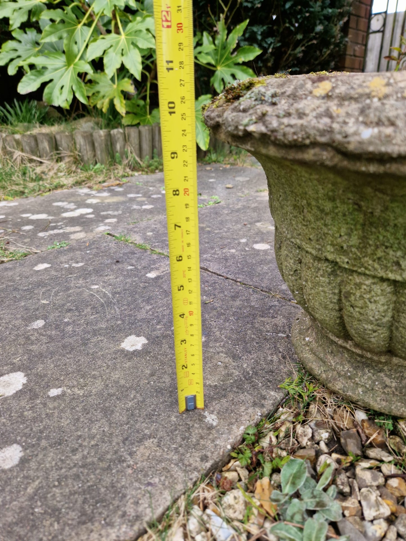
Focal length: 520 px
the large palmate green leaf at [57, 79] measured width	0.7 ft.
true distance the large palmate green leaf at [57, 79] to the leaf stem at [88, 38]	0.6 ft.
the large palmate green leaf at [57, 79] distance from lens	6.1 ft.
